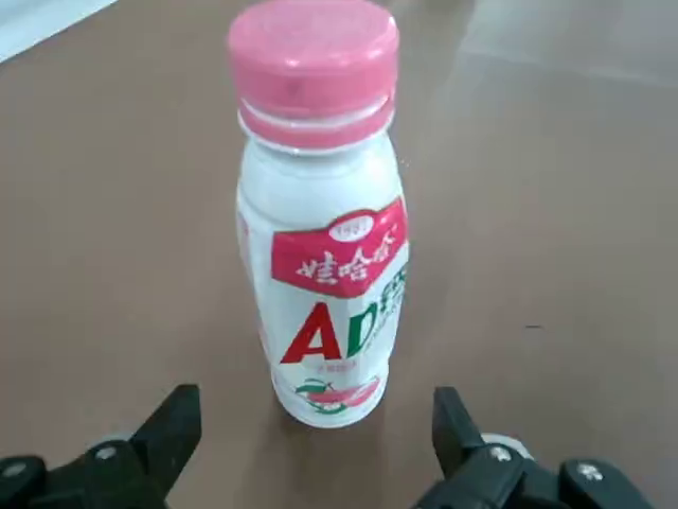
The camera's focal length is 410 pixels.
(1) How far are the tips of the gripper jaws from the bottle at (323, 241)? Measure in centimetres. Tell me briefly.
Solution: The gap from the gripper tips to the bottle at (323, 241) is around 6.9 cm.
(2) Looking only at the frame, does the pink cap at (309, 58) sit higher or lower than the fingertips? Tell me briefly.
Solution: The pink cap at (309, 58) is higher in the frame.
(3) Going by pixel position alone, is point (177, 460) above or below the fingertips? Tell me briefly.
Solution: Point (177, 460) appears below the fingertips in the 2D image.
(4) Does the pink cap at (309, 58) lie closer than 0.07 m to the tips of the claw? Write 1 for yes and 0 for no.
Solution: 0
